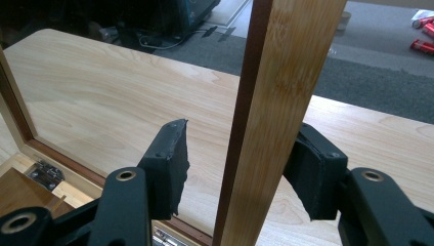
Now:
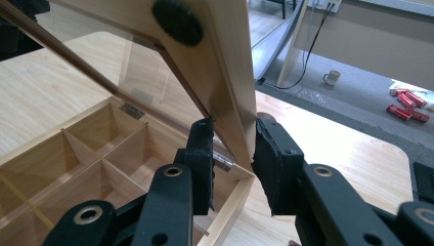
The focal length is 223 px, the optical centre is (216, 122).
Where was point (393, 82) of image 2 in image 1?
[416, 11]
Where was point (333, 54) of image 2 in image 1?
out of view
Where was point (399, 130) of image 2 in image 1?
[428, 69]
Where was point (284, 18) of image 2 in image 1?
out of view
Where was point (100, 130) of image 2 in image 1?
[15, 204]
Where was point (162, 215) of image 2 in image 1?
on the gripper
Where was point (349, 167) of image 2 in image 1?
hidden
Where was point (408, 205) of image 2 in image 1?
on the gripper
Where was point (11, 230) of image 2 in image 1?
out of view
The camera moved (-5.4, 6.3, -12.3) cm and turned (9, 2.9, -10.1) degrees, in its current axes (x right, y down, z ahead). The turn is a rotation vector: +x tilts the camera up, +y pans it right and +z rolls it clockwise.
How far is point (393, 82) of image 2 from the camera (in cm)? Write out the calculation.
Same point in image 1: (416, 11)
Lens distortion: small
With the camera's turn undone = (416, 11) rotated by (-9, -2.9, 10.1) degrees = (399, 87)
Shift in x = 399 - 393 = 6 px, too small to triangulate
Depth ≈ 201.4 cm
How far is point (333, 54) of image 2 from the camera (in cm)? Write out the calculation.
Same point in image 1: out of view, so can't triangulate
Depth ≈ 141.0 cm
